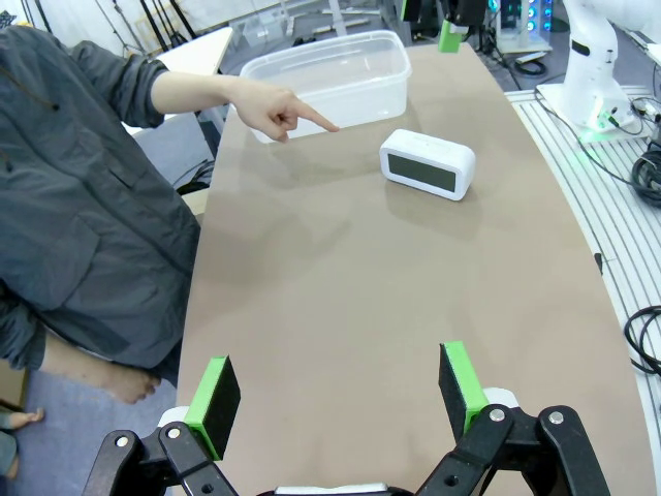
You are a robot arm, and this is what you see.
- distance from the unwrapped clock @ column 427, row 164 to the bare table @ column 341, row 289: 8.4 inches.
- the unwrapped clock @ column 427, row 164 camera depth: 20.1 inches.
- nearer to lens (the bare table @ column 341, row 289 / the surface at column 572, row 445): The surface at column 572, row 445.
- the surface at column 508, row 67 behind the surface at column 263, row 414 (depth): 64.7 inches.
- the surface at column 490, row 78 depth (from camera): 27.1 inches.
